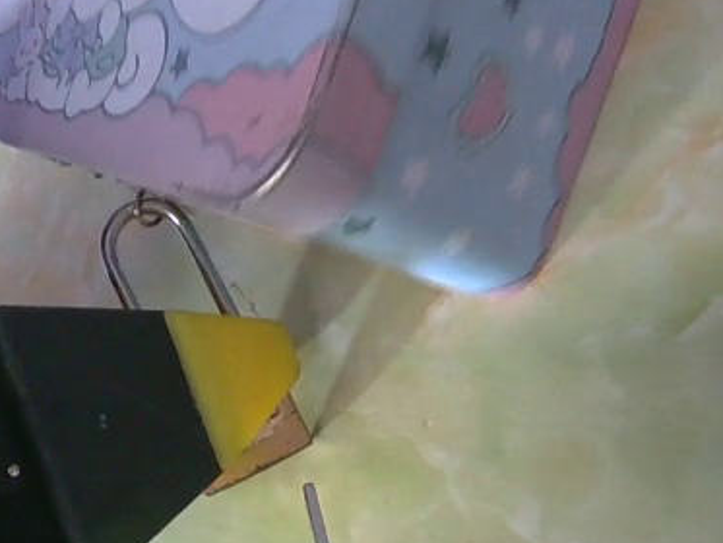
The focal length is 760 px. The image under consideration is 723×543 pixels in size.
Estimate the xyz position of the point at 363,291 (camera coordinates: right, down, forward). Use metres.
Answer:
(0.000, 0.005, 0.193)

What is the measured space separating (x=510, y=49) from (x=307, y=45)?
0.042 meters

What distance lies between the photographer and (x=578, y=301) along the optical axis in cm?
15.3

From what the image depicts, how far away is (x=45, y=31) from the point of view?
17.7 centimetres

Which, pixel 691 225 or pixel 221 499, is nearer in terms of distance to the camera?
pixel 691 225

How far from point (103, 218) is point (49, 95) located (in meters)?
0.130

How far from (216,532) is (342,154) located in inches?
5.37

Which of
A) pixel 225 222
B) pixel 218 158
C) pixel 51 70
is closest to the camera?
pixel 218 158

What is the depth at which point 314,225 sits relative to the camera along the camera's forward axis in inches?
4.73

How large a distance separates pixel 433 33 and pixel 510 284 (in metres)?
0.060

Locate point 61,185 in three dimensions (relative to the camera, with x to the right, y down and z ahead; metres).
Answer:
(-0.129, -0.037, 0.324)

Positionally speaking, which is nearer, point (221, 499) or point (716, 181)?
point (716, 181)

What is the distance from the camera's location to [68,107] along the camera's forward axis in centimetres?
15.9

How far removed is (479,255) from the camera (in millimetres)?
145

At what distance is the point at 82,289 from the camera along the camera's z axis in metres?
0.290

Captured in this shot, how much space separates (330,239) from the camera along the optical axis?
12.7 centimetres

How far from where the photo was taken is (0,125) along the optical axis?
7.22 inches

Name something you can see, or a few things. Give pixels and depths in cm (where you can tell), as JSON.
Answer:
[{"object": "padlock", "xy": [272, 437]}, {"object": "key", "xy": [320, 532]}, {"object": "tin", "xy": [299, 28], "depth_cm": 11.1}]
